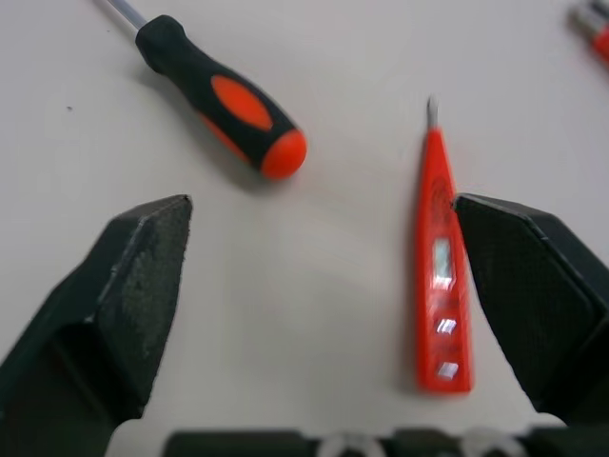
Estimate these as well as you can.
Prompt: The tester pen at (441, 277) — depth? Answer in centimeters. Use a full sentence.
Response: From the viewpoint of this photo, the tester pen at (441, 277) is 15 centimetres away.

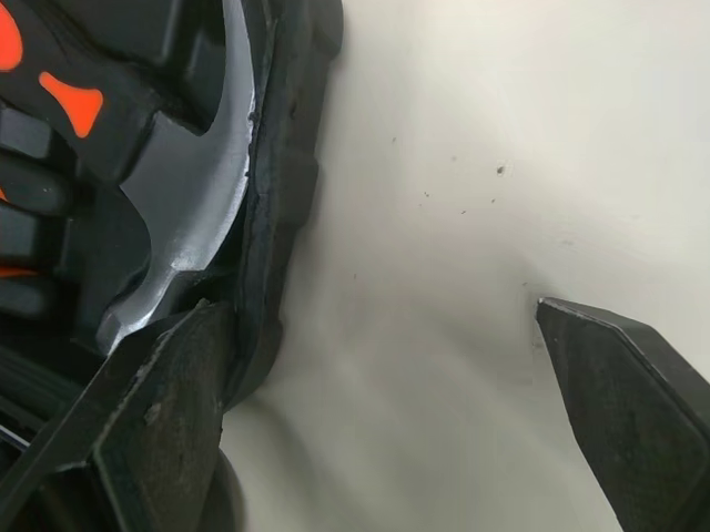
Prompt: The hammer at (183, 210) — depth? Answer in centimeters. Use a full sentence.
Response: From the viewpoint of this photo, the hammer at (183, 210) is 10 centimetres away.

